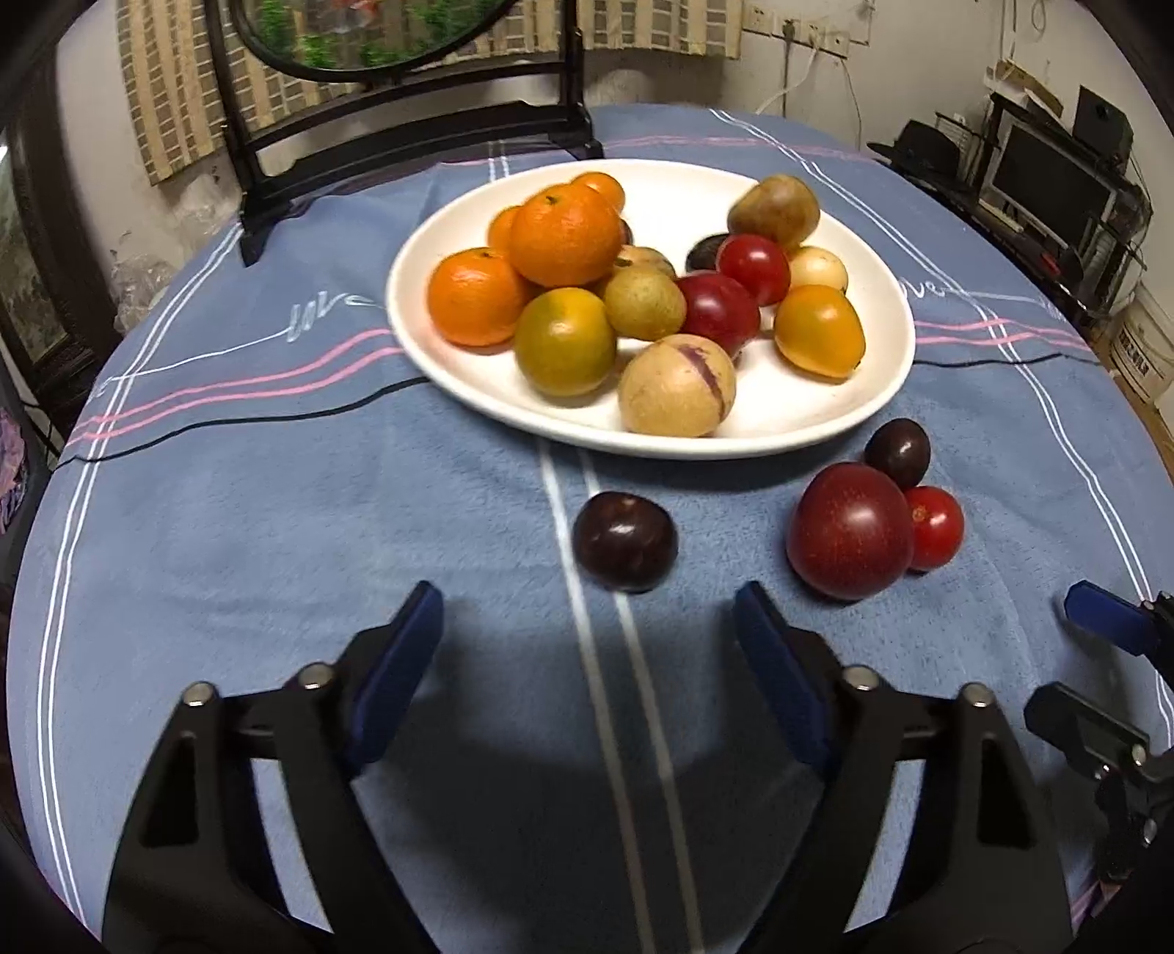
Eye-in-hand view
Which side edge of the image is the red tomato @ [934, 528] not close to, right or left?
left

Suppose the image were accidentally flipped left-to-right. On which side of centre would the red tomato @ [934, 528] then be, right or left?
left

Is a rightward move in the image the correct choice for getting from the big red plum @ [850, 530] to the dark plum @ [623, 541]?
no

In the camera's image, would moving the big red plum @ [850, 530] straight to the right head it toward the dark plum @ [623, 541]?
no

